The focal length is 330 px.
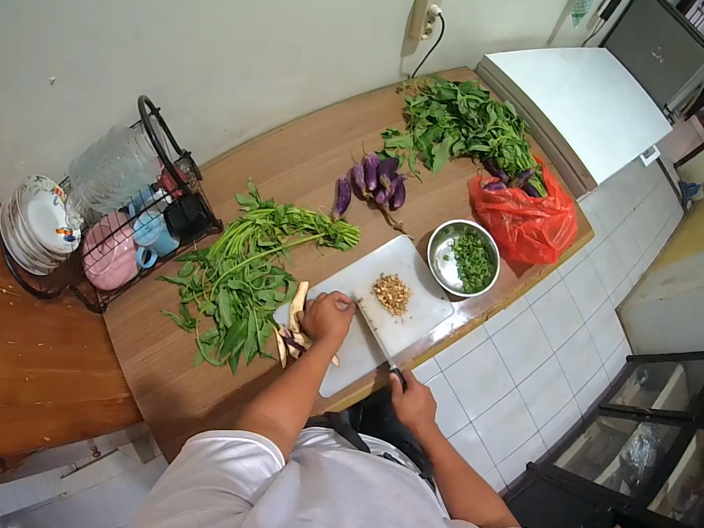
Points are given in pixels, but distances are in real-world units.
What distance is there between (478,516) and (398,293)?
506 mm

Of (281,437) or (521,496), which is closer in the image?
(281,437)

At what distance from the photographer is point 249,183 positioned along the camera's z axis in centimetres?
81.0

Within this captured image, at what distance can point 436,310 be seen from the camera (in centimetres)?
75.2

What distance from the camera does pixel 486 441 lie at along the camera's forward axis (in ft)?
4.485

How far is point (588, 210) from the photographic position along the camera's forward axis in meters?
1.730

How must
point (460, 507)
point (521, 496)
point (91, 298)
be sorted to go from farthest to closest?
point (521, 496)
point (91, 298)
point (460, 507)

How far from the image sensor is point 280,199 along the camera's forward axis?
0.808 meters

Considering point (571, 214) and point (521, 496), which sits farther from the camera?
point (521, 496)

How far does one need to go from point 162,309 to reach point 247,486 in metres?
0.610

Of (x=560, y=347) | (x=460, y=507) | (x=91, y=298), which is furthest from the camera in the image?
(x=560, y=347)

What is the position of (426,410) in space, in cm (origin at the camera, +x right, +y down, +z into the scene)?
(14.4, 28.0, 57.1)

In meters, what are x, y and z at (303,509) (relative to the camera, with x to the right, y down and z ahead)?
(-0.045, 0.221, 0.233)

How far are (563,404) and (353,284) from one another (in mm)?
1509

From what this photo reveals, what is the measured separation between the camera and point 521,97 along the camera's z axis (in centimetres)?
87.3

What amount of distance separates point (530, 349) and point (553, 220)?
104.7cm

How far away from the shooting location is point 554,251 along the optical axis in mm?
664

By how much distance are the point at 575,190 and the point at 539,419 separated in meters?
1.193

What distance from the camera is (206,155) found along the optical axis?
818 millimetres

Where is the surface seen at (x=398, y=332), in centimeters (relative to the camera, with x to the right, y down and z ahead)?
(10.6, 15.4, 72.6)

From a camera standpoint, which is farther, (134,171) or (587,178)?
(587,178)

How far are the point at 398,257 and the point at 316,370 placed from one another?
346mm

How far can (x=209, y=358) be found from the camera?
685 millimetres
